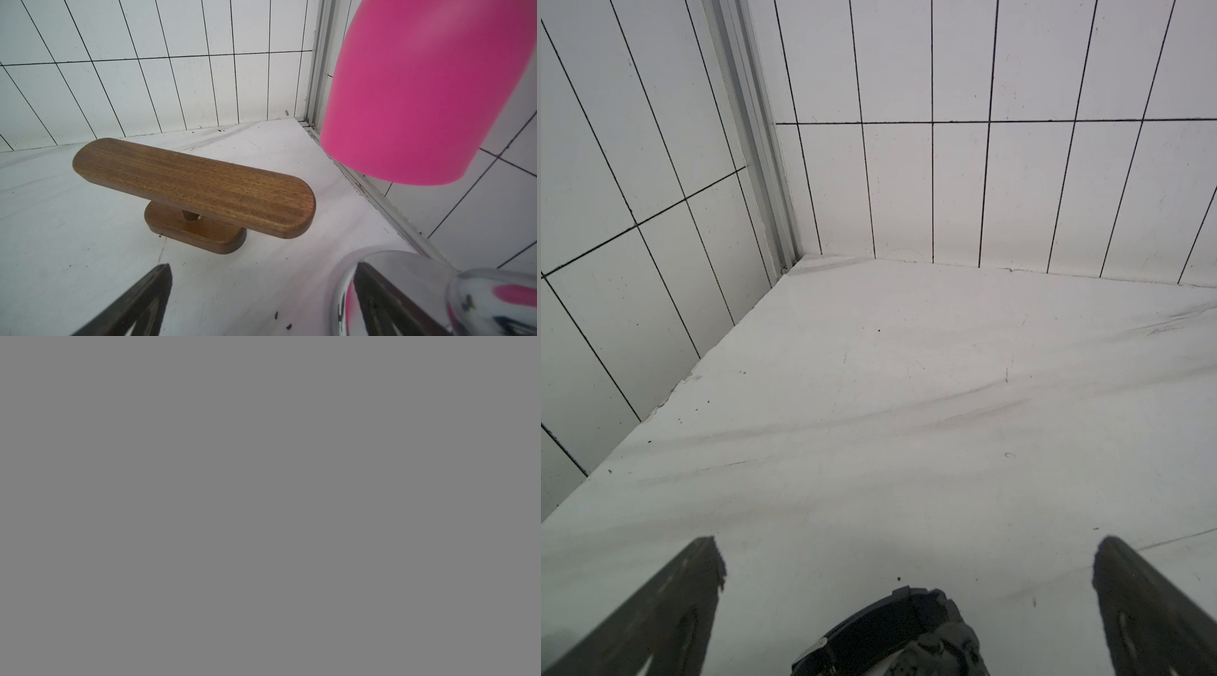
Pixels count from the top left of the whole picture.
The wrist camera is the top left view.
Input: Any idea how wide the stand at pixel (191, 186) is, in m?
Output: 0.093
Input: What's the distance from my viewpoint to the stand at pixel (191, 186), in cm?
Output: 17.0
